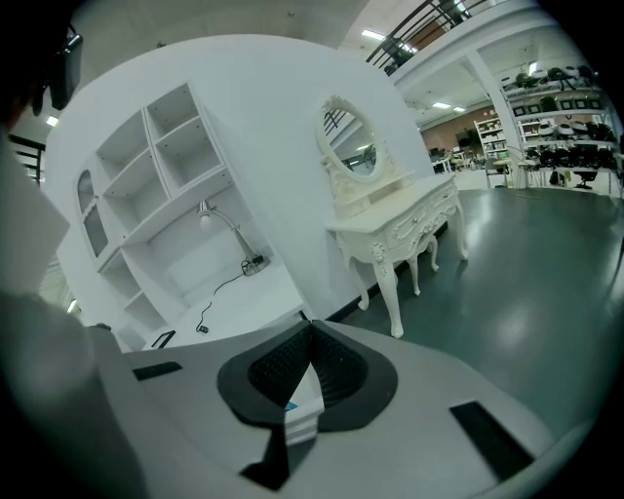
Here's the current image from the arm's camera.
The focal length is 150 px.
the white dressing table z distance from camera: 59.8 cm
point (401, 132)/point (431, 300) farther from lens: point (401, 132)
